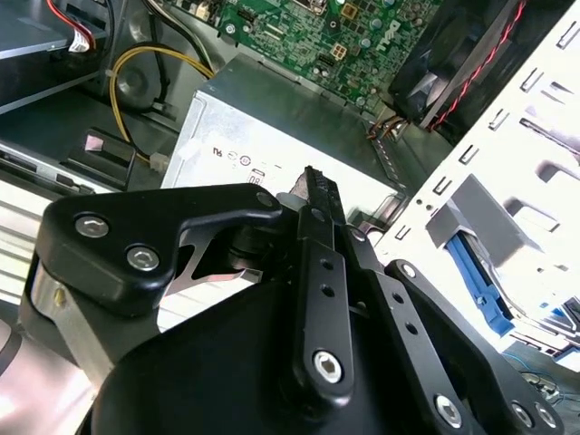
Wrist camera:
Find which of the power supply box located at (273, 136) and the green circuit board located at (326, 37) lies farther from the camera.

the green circuit board

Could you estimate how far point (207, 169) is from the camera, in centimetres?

22.0 cm

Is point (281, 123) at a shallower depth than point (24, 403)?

yes

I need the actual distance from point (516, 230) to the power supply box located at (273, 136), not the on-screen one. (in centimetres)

20.2 cm

